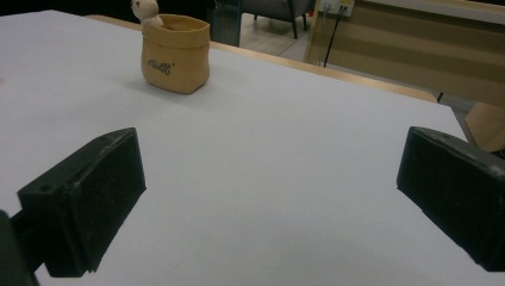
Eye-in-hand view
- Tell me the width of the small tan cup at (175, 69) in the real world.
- Looks like 7.9 cm.
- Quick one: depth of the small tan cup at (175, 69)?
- Close to 30.5 cm.
